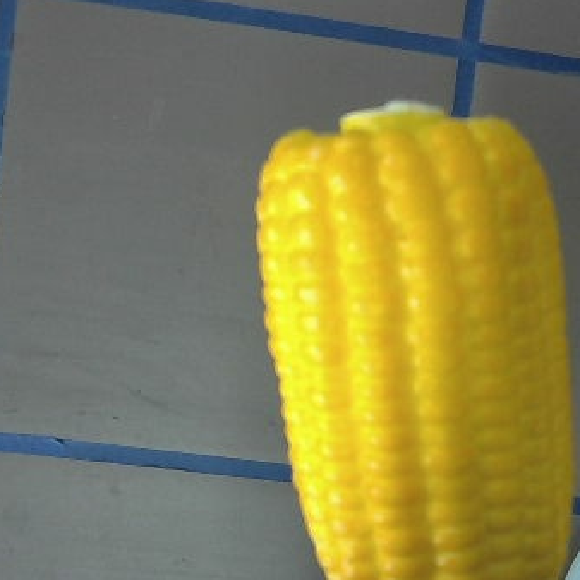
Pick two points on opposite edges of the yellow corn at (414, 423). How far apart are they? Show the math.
Actual size ≈ 4.6 cm
Edges: (285, 435), (572, 409)
Apparent size = √((572 − 285)² + (435 − 409)²) = 288 px
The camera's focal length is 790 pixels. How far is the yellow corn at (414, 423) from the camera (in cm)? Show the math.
Depth = focal length × actual size / apparent size = 790 × 4.6 / 288 = 12.6 cm
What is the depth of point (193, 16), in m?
0.412
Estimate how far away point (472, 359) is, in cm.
11.4
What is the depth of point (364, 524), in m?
0.121
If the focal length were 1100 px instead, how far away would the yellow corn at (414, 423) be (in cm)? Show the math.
Depth = focal length × actual size / apparent size = 1100 × 4.6 / 288 = 17.6 cm
